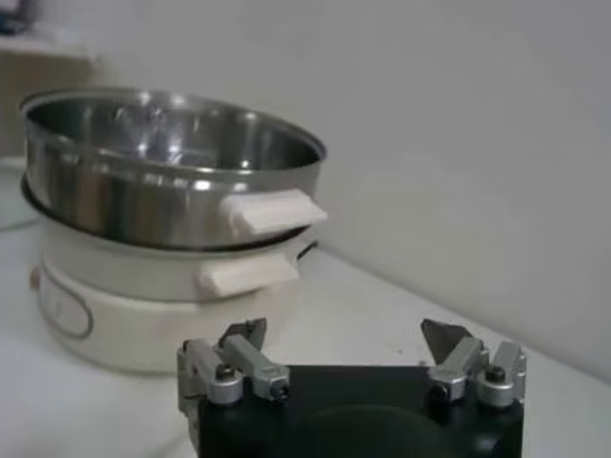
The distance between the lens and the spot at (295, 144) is 46 centimetres.
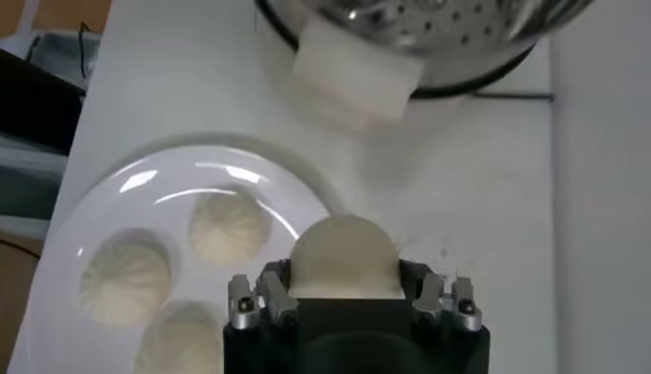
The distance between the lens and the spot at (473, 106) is 45 centimetres.
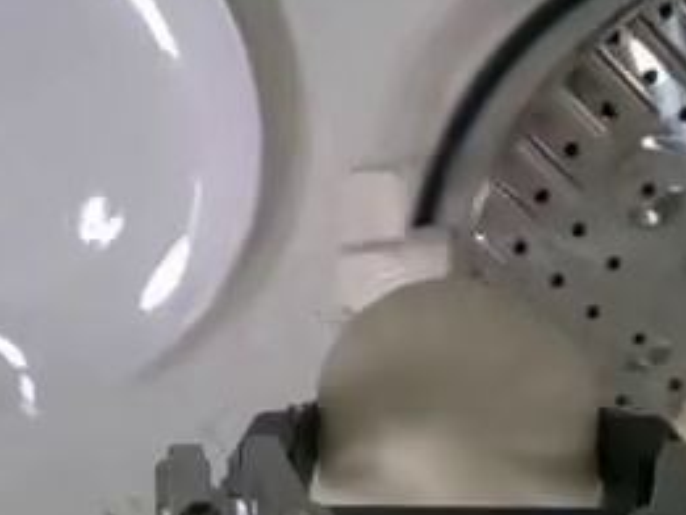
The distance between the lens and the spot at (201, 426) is 55 centimetres.
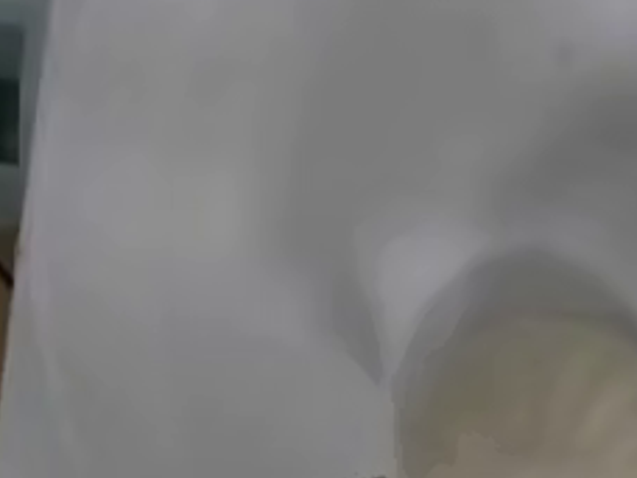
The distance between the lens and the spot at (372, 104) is 28 centimetres.
